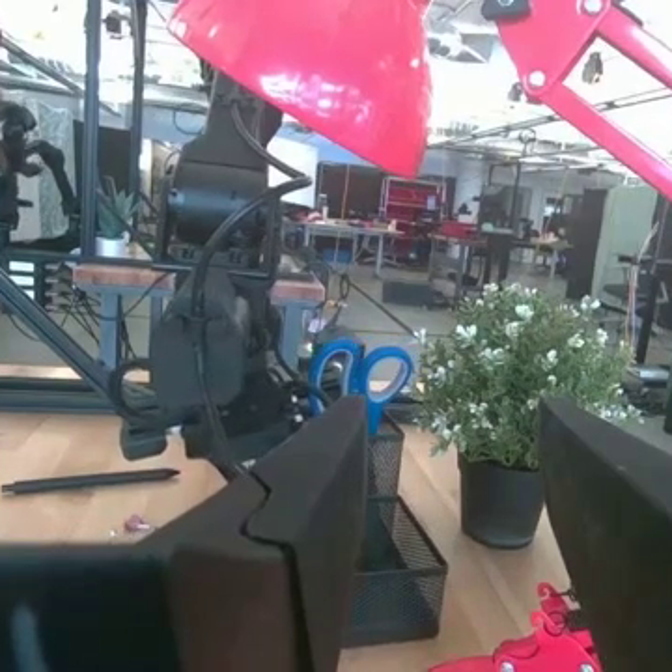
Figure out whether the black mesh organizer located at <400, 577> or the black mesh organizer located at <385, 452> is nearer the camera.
the black mesh organizer located at <400, 577>
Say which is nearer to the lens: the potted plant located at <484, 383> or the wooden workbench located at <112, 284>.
the potted plant
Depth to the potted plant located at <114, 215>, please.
212.1 cm
